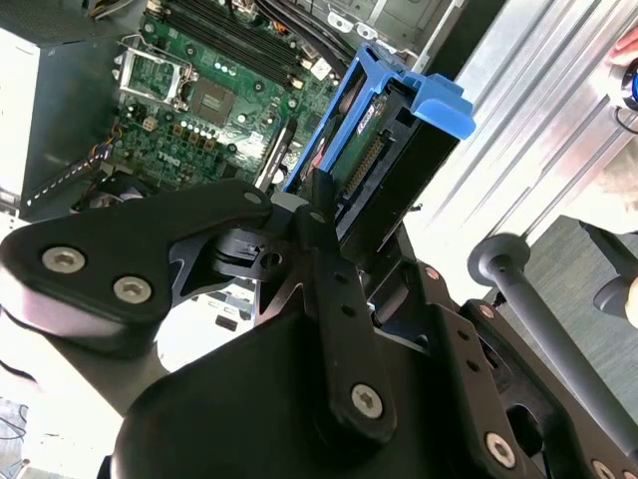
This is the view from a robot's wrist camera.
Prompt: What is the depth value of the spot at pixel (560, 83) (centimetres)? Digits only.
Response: 41.8

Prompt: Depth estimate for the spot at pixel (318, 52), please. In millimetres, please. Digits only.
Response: 329

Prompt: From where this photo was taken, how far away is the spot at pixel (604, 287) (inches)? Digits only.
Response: 26.6

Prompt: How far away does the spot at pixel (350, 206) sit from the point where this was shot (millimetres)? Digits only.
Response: 137

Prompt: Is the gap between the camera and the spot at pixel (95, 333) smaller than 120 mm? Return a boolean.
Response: true

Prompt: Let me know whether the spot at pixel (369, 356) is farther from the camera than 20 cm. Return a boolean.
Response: false

